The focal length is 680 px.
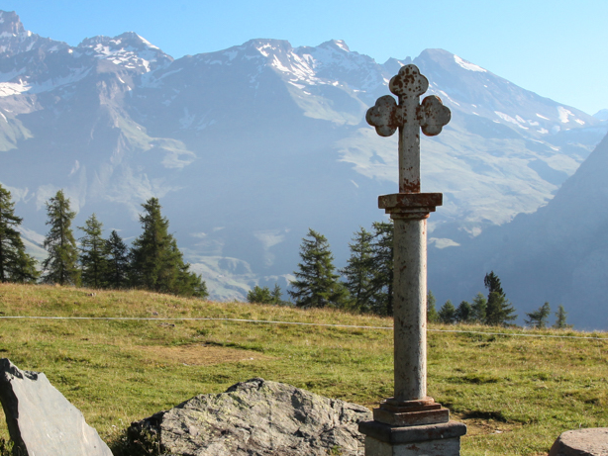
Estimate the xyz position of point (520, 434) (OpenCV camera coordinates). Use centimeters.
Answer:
(424, 415, 1418)

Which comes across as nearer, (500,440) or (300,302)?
(500,440)

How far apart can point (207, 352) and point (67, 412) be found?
1276 cm

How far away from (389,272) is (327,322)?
26570mm

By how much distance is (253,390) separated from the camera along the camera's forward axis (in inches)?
518

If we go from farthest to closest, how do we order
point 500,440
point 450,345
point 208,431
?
point 450,345, point 500,440, point 208,431

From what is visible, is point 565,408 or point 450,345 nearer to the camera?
point 565,408

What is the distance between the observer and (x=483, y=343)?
26.7 metres

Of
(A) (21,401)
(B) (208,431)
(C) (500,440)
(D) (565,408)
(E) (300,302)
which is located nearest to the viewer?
(A) (21,401)

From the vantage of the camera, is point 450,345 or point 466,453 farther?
point 450,345

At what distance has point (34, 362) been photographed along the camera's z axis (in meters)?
18.7

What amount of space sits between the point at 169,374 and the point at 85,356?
119 inches

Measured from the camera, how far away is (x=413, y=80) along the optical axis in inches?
404

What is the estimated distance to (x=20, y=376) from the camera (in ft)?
32.4

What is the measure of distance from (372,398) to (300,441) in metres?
5.26

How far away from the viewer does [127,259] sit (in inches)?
2678

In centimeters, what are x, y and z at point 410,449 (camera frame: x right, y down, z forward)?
(135, 290, 904)

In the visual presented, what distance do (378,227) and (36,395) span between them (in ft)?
157

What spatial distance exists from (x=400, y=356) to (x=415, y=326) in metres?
0.45

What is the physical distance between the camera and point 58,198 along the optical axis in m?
61.5

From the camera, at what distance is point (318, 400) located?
44.4 feet

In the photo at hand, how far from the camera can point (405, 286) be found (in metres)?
9.62

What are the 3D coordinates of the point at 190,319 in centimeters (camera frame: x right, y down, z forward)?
(-477, 384, 2795)
